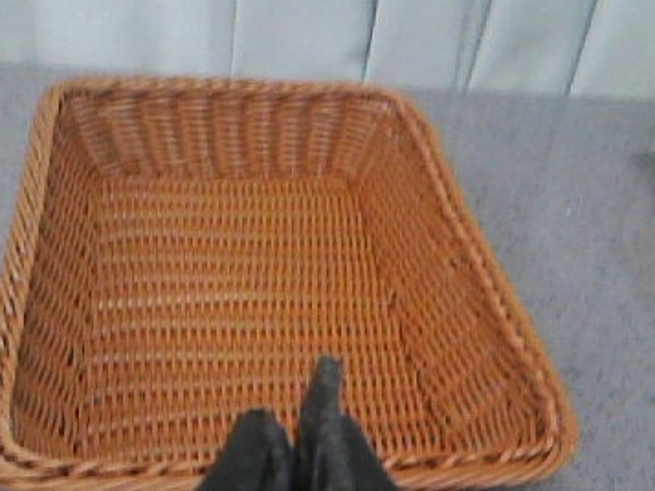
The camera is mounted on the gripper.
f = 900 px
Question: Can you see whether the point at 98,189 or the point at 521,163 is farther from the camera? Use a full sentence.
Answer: Between the point at 98,189 and the point at 521,163, the object deeper in the scene is the point at 521,163.

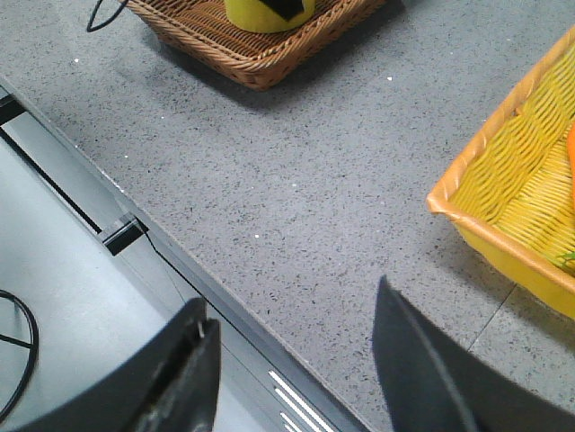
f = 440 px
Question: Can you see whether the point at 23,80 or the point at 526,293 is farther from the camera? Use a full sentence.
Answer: Between the point at 23,80 and the point at 526,293, the object deeper in the scene is the point at 23,80.

